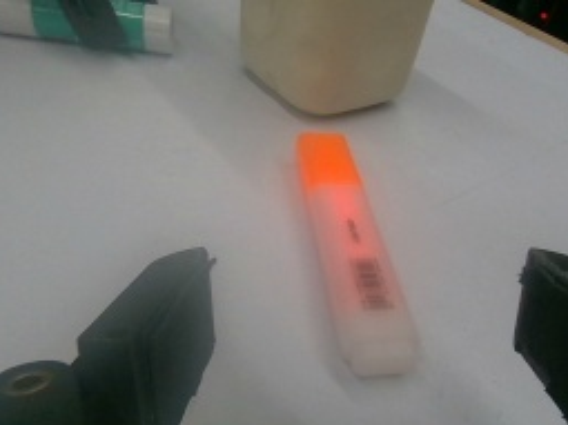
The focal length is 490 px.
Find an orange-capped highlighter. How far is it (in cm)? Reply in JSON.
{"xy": [375, 328], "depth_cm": 15.0}
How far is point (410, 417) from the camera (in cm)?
14.8
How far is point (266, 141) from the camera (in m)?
0.237
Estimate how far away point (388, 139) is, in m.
0.261
